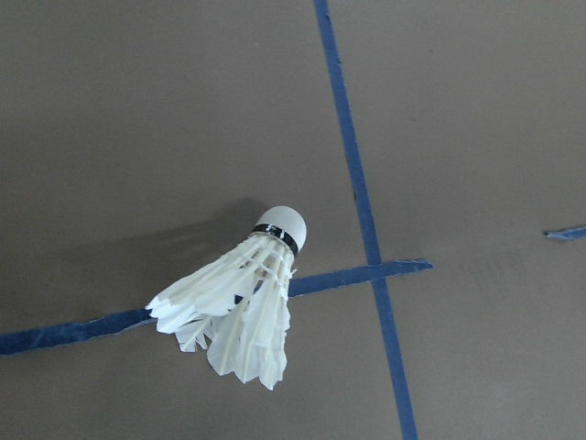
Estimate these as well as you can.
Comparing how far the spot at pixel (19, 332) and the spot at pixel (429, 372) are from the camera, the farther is the spot at pixel (429, 372).
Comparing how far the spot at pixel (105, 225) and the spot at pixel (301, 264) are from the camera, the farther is the spot at pixel (301, 264).
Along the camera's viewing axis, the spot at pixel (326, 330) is 0.247 metres out.
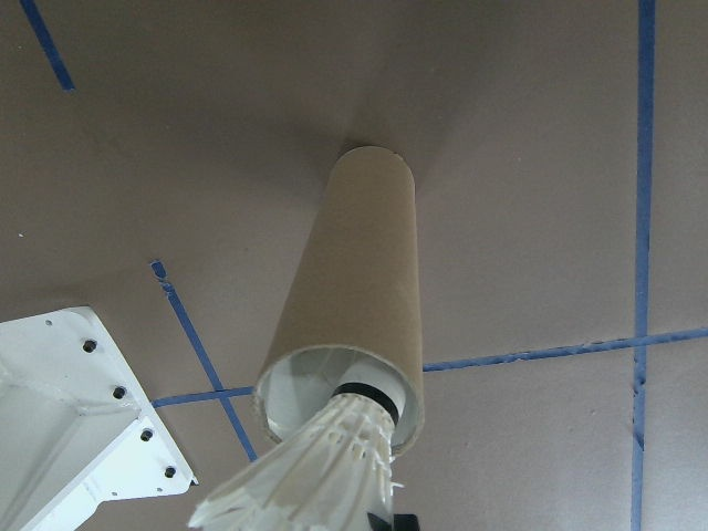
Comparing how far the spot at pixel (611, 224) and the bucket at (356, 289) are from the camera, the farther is the spot at pixel (611, 224).
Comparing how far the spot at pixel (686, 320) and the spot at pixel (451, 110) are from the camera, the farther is the spot at pixel (686, 320).
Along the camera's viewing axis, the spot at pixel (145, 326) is 0.489 metres out.
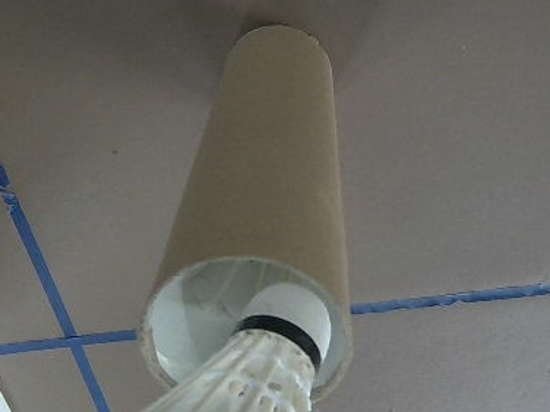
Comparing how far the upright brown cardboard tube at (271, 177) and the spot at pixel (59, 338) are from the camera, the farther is the spot at pixel (59, 338).
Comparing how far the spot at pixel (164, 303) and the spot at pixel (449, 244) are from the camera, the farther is the spot at pixel (449, 244).
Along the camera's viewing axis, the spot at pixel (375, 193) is 0.456 metres out.
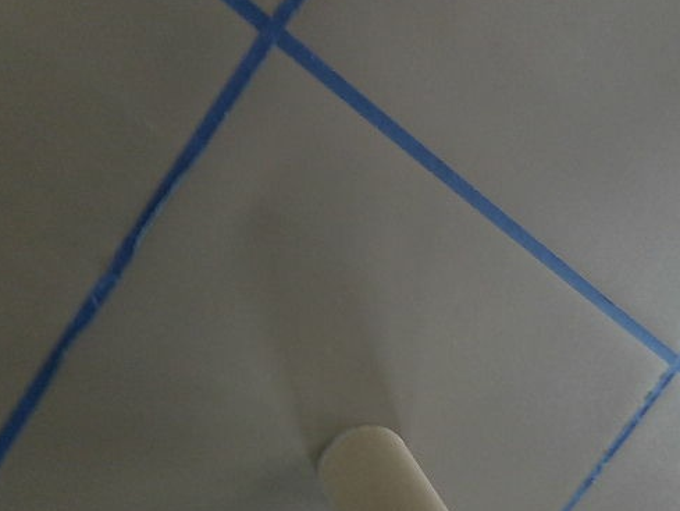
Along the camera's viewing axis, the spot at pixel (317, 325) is 0.426 metres out.
